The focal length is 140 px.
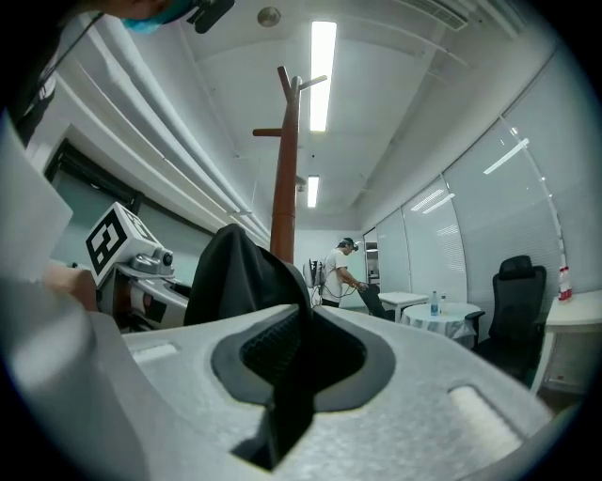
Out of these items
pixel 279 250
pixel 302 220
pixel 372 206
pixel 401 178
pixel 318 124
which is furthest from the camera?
pixel 302 220

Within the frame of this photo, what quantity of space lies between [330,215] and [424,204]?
3012mm

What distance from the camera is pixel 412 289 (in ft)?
6.653

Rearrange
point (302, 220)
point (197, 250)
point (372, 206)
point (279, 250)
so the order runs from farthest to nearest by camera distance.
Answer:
point (302, 220), point (372, 206), point (197, 250), point (279, 250)

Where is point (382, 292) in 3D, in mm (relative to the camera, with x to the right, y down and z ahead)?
(1882, 1352, 3043)

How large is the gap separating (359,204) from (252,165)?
3.546m

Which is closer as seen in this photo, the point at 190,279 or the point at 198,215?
the point at 198,215

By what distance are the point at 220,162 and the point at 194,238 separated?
1321 millimetres

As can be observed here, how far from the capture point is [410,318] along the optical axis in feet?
3.430

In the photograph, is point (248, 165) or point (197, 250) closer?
point (197, 250)

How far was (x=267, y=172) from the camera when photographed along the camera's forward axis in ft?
9.902

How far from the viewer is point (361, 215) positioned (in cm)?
448.5

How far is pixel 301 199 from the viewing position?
4140 mm

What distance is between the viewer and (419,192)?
1.952 meters

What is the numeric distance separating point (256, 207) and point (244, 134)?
1.896 metres

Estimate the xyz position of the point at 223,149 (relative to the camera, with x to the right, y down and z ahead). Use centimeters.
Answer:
(-133.0, -143.3, 194.1)

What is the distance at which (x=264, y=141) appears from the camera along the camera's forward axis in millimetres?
2199

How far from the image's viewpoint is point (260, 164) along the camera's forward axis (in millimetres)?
2767

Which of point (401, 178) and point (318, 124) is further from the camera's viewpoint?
point (401, 178)

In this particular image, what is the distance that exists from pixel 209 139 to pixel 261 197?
94.97 inches

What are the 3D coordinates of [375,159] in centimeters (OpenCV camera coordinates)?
(154.2, -167.4, 265.5)

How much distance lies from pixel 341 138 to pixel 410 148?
1286 millimetres

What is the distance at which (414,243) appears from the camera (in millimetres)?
2095
